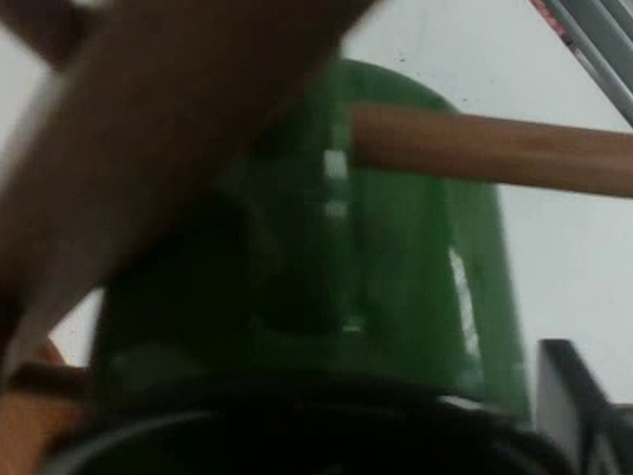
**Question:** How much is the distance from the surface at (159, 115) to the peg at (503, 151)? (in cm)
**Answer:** 4.5 cm

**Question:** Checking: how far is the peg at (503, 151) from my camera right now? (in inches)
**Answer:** 5.1 in

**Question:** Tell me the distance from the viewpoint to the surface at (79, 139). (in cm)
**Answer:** 12.8 cm

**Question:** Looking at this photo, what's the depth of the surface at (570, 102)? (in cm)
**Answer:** 63.2 cm

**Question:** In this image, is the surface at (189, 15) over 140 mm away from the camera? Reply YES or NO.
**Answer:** NO

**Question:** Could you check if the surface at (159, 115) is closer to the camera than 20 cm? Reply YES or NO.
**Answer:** YES

